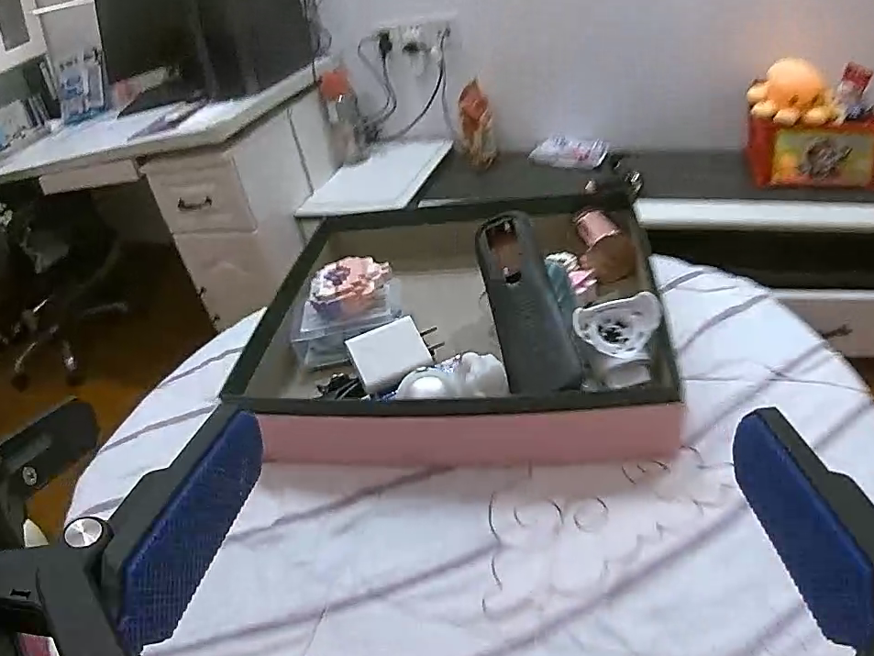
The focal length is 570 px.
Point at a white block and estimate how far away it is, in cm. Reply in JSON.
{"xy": [389, 353], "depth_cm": 37.2}
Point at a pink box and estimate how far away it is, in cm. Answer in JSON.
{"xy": [469, 441], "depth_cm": 31.3}
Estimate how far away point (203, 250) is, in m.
1.281
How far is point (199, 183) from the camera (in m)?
1.168
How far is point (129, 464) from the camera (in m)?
0.342
